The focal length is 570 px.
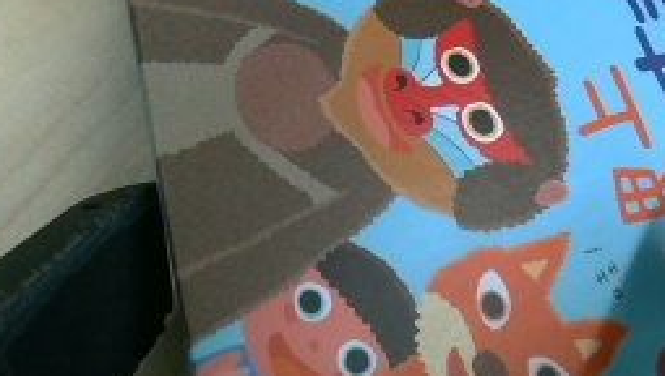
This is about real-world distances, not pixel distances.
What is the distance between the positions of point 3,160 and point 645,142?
11.7 centimetres

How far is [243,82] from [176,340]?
0.047m

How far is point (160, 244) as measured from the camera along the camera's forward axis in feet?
0.280

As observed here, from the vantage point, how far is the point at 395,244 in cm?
8.2

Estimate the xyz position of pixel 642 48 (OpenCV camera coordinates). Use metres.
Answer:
(0.058, -0.026, 0.100)

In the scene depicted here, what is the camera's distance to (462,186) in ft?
0.282

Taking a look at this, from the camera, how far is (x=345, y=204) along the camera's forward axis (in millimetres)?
82

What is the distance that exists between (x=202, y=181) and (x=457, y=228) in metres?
0.037

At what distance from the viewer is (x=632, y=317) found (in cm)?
8.3

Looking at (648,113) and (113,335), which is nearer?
(113,335)

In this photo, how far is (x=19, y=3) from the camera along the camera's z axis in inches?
4.80

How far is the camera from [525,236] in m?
0.085

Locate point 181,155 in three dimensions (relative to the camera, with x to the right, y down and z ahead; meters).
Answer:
(-0.021, -0.005, 0.081)

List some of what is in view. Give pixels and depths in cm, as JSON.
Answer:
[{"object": "cover", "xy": [468, 113], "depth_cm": 9.0}]

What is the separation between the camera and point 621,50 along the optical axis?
0.099 metres

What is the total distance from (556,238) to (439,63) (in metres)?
0.034
